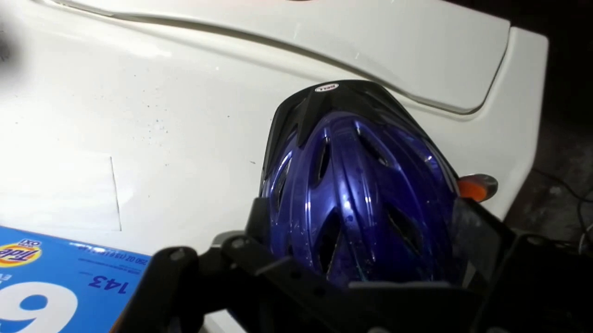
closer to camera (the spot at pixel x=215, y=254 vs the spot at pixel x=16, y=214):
the spot at pixel x=215, y=254
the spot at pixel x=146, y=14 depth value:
0.376 metres
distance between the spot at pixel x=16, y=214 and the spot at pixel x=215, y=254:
0.464 metres
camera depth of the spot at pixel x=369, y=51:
0.390 metres
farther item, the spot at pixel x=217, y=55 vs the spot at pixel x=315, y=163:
the spot at pixel x=217, y=55
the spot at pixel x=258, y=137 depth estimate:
0.393 metres
